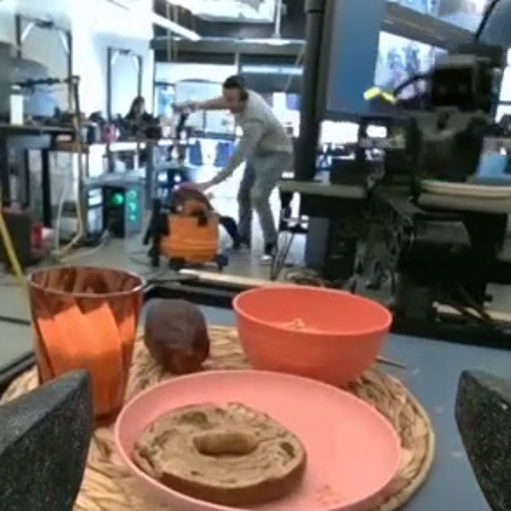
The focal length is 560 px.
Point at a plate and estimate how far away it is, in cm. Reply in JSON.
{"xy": [348, 437], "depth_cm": 43.0}
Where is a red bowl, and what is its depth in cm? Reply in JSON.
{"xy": [343, 318], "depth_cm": 59.0}
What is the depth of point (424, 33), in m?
1.13
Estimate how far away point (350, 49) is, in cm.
99.5
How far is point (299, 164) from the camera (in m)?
1.13
